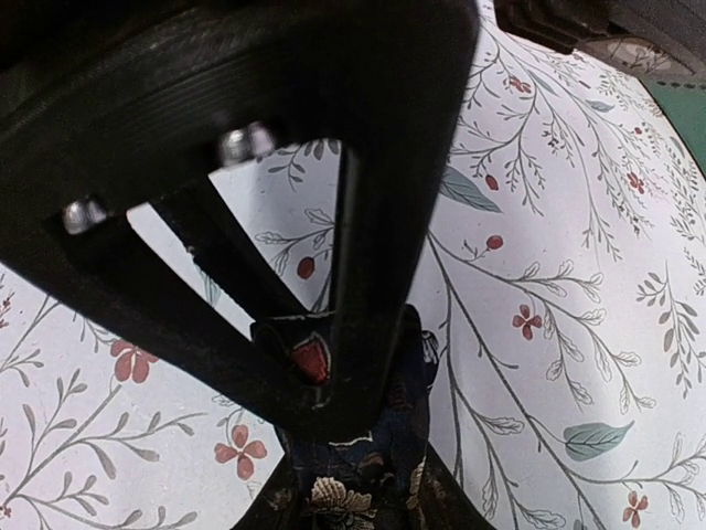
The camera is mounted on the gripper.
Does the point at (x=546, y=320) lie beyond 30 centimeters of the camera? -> No.
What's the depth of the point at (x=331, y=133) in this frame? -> The point at (x=331, y=133) sits about 3.4 centimeters away.
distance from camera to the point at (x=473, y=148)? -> The point at (x=473, y=148) sits about 16.2 centimeters away.
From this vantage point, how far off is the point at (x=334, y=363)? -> 6.0 centimeters from the camera.
